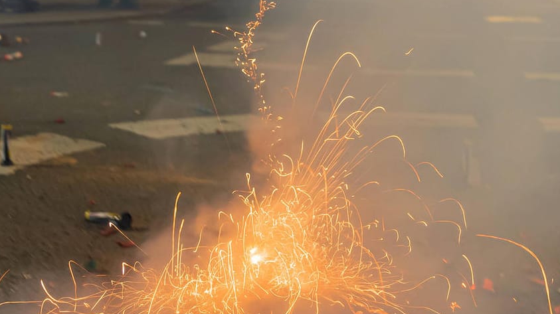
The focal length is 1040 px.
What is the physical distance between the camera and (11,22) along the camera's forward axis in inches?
444

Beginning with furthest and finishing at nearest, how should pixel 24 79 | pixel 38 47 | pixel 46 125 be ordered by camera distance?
pixel 38 47, pixel 24 79, pixel 46 125

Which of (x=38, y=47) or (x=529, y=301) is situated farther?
(x=38, y=47)

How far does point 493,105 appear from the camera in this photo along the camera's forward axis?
716 centimetres

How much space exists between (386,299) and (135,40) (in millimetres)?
7539

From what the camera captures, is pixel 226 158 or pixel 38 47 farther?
pixel 38 47

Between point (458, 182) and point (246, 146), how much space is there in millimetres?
1337

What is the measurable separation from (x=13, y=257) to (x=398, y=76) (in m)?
5.22

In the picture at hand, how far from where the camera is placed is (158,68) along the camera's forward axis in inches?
345

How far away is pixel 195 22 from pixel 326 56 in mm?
3166

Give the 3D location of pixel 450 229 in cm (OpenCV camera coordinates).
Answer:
(70, 30, 422)

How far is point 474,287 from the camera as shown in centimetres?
349

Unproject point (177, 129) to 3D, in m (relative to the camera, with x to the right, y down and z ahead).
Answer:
(-0.61, -0.17, 6.25)

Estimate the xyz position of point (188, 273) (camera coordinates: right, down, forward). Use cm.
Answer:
(-30, 39, 344)

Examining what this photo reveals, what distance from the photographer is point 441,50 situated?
398 inches

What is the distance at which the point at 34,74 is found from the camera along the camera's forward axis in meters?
8.22

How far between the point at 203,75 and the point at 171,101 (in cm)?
118

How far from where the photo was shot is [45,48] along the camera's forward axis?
966 cm

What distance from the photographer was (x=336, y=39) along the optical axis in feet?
36.2

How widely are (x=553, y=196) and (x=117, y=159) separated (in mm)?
2201

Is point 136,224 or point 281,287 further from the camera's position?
point 136,224

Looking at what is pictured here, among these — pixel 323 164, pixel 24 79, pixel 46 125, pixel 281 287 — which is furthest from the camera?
pixel 24 79

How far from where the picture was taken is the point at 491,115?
680cm
